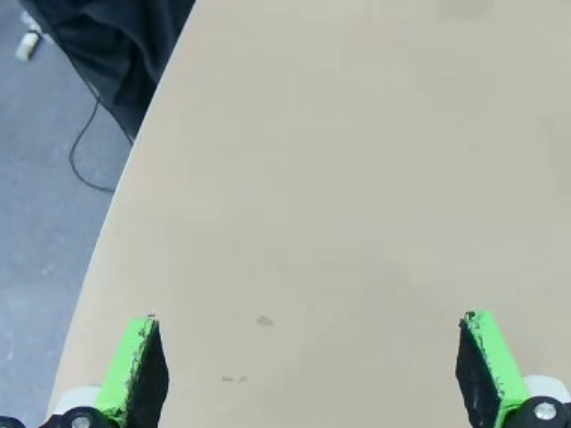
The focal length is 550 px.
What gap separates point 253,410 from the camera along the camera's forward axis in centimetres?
44.7

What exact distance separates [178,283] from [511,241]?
30.6 cm

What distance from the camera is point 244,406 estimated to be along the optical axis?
0.450m

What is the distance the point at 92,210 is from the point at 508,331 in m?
1.411

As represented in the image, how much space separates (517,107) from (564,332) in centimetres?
22.3

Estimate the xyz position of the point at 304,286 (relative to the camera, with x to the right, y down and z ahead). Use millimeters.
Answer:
(16, 63, 477)

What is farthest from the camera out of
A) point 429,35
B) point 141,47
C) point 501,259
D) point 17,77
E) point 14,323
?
point 17,77

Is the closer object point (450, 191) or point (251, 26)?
point (450, 191)

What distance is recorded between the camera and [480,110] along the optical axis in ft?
1.644

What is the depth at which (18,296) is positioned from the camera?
154.5 cm

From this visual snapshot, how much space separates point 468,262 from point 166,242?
0.921 feet

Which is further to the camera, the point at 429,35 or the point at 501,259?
the point at 429,35

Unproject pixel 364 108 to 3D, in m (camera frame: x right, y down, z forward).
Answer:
(0.077, -0.104, 0.525)

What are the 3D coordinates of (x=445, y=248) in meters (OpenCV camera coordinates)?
(0.140, 0.031, 0.464)

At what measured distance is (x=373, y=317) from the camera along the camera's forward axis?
45.5cm

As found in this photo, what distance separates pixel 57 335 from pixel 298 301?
124.6 centimetres

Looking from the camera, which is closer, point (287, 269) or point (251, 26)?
point (287, 269)

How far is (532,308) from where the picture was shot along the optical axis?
43.1 centimetres

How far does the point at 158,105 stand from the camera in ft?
1.880

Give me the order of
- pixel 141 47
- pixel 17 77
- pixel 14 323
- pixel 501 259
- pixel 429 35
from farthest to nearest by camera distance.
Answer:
pixel 17 77 > pixel 14 323 > pixel 141 47 > pixel 429 35 > pixel 501 259

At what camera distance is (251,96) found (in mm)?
553

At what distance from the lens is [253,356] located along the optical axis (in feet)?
1.520

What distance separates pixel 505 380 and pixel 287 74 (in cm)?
48.9
